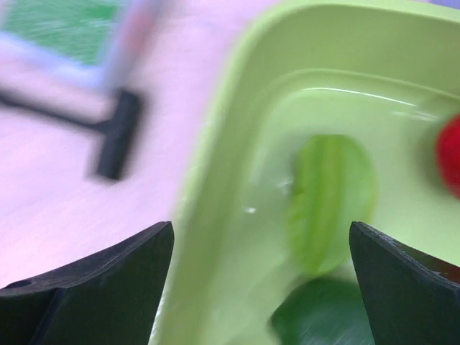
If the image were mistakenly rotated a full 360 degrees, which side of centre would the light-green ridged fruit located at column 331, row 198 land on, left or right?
right
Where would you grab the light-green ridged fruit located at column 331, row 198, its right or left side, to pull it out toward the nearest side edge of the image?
right
